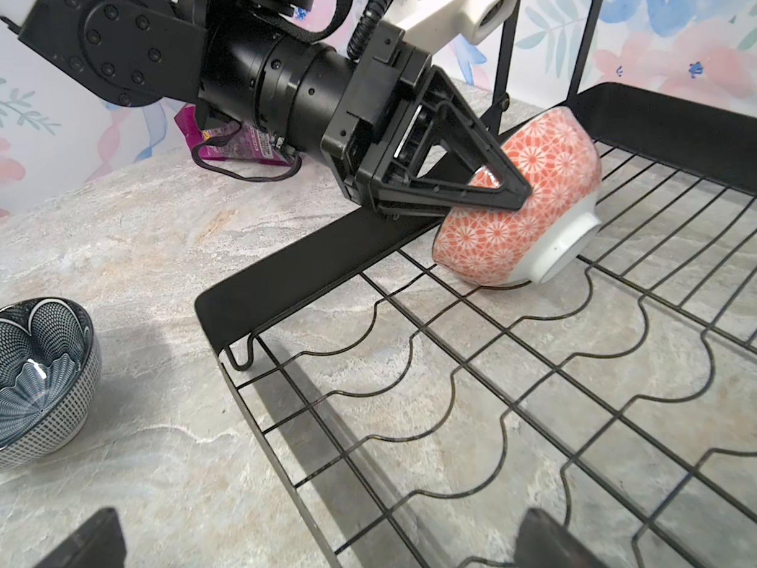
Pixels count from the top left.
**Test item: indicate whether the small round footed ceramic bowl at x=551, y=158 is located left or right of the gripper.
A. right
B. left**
A

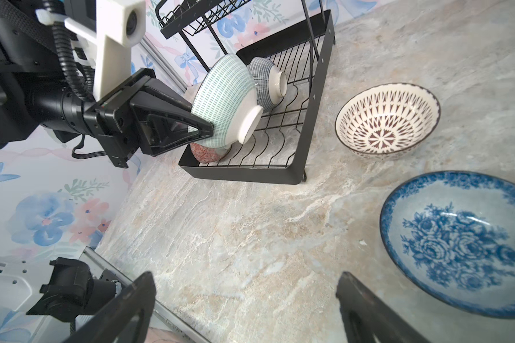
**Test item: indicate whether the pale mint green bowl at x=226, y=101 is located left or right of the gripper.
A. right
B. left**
B

